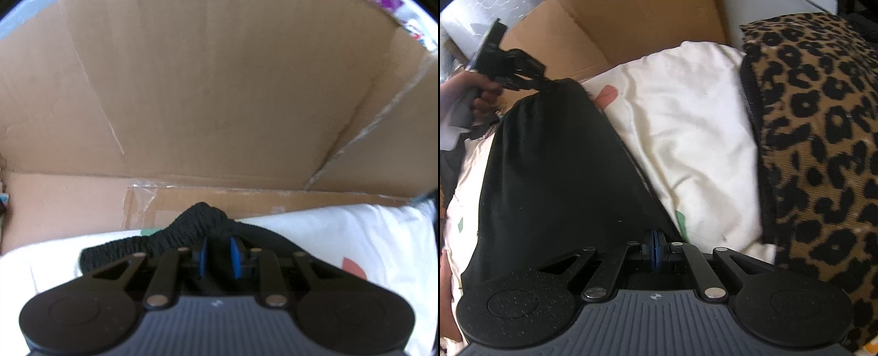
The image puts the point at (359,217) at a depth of 18 centimetres.
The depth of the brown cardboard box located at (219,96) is 13 centimetres.
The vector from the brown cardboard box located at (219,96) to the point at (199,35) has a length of 5 centimetres.
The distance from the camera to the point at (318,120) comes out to 13 centimetres.
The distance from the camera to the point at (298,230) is 19 centimetres.
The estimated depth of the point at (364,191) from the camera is 22 centimetres.
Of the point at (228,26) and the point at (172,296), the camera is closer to the point at (172,296).
